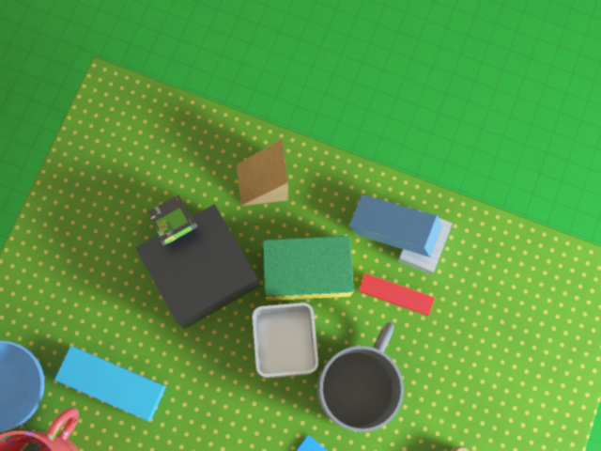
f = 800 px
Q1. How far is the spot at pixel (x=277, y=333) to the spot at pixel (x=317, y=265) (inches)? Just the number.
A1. 3.7

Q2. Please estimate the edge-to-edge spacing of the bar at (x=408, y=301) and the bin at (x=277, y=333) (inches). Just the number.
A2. 2.5

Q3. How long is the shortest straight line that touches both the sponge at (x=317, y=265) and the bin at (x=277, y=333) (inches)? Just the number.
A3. 0.5

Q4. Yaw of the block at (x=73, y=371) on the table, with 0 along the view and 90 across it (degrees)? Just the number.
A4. 72

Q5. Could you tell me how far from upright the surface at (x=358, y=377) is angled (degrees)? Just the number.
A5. 90

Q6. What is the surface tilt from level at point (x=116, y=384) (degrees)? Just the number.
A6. 0

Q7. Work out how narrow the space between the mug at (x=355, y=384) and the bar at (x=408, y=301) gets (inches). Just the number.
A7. 1.4

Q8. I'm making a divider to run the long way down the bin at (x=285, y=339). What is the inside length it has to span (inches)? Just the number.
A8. 2.8

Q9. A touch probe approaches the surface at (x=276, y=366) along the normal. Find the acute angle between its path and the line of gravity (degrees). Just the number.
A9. 0

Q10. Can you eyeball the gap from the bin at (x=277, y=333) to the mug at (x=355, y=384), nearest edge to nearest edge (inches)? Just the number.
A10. 0.3

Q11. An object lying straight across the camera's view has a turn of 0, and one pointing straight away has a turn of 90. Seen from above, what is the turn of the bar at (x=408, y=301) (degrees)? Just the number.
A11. 19

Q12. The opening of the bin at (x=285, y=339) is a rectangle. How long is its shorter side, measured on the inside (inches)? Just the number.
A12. 2.4

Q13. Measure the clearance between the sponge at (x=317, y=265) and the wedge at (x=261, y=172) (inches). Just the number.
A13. 2.1

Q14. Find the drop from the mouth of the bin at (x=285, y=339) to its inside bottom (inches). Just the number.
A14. 2.3

